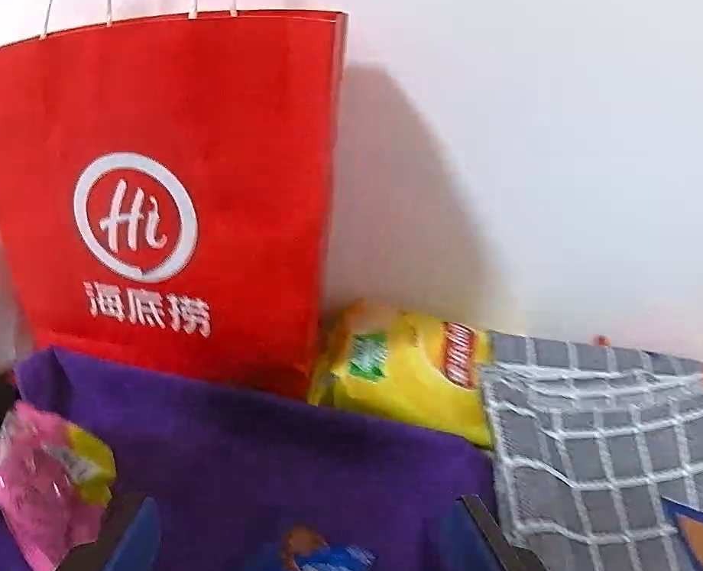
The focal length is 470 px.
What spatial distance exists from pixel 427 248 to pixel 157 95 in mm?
241

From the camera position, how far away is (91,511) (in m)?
0.208

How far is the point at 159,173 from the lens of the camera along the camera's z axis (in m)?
0.238

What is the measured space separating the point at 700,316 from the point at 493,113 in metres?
0.303

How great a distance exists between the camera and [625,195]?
13.49 inches

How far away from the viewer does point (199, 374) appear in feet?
1.022

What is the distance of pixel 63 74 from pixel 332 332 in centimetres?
27.0

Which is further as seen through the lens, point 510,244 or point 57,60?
point 510,244

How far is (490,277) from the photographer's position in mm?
392

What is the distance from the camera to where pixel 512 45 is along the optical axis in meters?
0.292

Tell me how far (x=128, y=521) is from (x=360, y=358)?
0.861ft

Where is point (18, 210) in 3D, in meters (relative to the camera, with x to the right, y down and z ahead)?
(-0.214, -0.061, 0.253)

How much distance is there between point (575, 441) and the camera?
1.015 ft

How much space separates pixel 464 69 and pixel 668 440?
0.318 meters

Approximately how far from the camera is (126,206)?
250 millimetres

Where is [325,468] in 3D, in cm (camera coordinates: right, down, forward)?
(-1.6, 12.1, 29.5)

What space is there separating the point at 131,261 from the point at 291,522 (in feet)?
0.626

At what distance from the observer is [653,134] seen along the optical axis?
31.1 cm

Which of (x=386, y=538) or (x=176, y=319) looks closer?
(x=386, y=538)

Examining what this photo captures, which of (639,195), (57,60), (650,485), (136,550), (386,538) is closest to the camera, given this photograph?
(136,550)

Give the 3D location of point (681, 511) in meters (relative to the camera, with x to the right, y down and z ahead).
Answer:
(0.262, 0.154, 0.266)

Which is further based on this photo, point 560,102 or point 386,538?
point 560,102

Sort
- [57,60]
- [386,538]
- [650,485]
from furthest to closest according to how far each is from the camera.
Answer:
1. [650,485]
2. [386,538]
3. [57,60]
